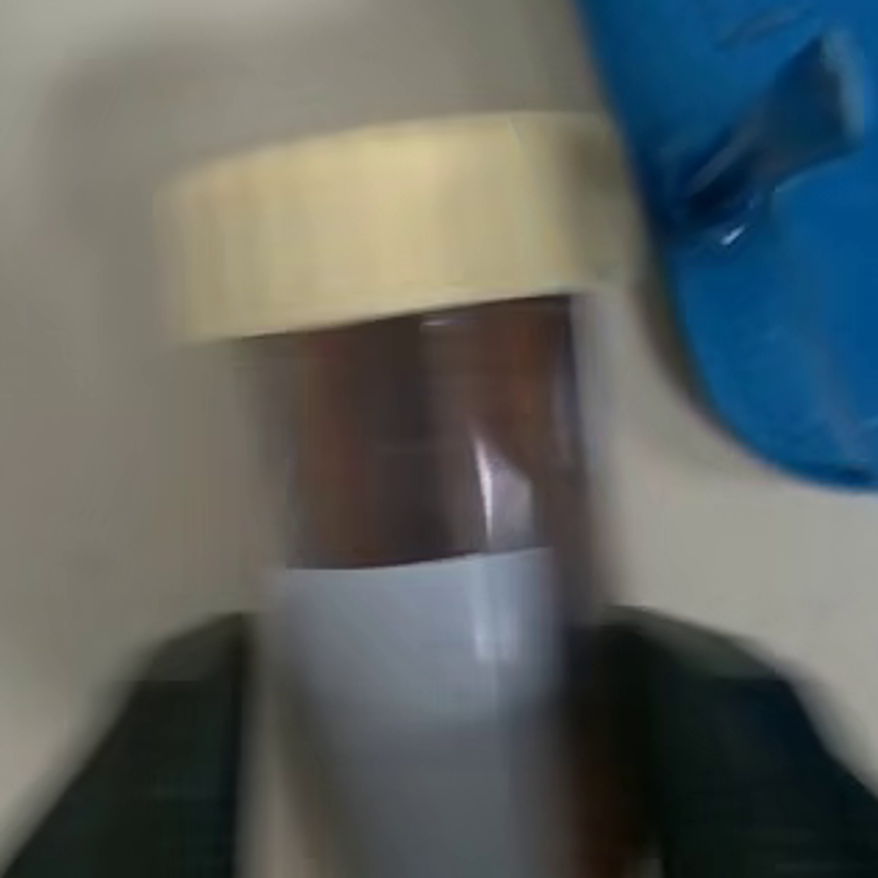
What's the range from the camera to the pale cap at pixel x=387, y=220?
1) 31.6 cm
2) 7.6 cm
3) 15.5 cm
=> 2
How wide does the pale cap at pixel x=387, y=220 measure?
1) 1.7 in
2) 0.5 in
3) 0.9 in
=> 2
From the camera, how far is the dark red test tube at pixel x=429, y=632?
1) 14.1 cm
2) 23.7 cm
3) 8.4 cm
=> 3
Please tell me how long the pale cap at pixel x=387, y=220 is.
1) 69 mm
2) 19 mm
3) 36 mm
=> 3
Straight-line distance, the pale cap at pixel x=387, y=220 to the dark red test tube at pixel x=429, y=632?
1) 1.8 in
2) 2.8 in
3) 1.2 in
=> 3
